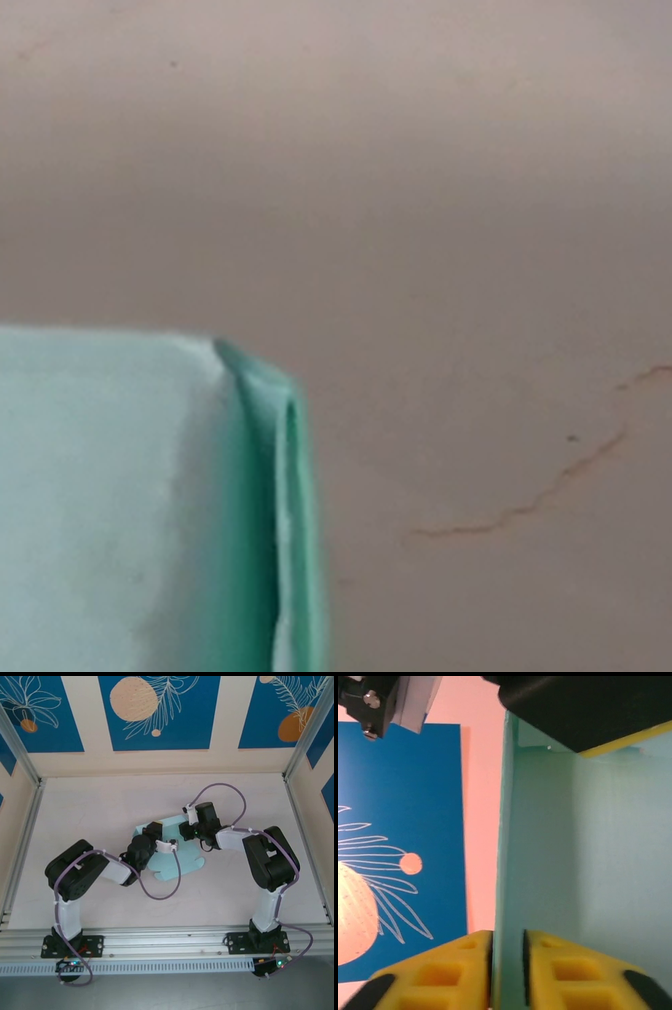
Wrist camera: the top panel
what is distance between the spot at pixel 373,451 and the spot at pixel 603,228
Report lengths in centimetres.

About 4.6 cm.

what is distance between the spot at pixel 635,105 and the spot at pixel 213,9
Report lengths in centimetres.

About 7.6 cm.

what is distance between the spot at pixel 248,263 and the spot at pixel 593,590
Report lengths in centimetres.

About 7.2 cm.

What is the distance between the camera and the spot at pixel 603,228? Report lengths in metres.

About 0.155 m.

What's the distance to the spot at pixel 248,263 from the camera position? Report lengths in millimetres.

About 166 mm.

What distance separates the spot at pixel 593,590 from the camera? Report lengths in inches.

About 5.2 in.

